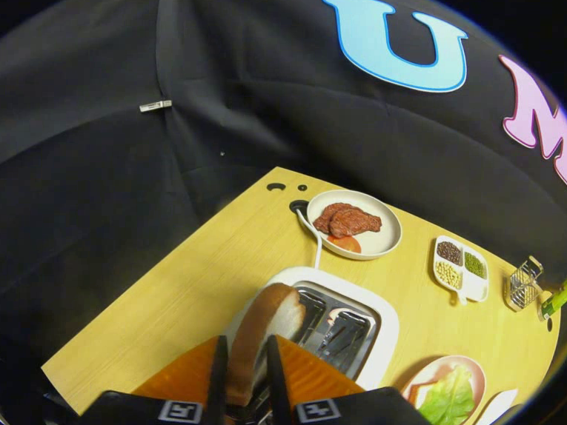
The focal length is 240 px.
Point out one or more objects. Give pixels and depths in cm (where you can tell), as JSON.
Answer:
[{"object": "wooden worktop", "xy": [184, 292], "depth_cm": 32.9}, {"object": "yellow wooden table", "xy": [214, 278], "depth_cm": 36.2}, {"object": "wire basket", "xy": [522, 283]}]

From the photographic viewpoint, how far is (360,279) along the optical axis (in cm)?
39.3

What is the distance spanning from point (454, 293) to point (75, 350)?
0.68 meters

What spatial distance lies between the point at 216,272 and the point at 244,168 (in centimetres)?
50.1

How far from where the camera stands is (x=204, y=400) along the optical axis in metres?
0.06

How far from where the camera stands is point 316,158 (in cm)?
66.6

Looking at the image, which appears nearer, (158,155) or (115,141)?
(115,141)

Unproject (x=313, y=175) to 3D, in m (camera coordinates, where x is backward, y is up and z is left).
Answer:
(-0.708, 0.125, -0.091)

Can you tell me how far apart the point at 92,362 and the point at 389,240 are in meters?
0.58

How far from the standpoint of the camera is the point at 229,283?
357 mm

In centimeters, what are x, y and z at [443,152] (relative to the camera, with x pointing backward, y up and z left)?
(-47.3, 17.6, -38.5)

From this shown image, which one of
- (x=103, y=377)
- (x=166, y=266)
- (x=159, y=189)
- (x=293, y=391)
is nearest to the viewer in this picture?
(x=293, y=391)

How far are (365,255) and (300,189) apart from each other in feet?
0.91

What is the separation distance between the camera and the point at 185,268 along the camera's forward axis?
37.1cm

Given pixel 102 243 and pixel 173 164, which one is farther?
pixel 173 164

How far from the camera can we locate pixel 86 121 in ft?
1.35

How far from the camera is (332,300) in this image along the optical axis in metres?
0.18

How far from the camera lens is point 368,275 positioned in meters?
0.40
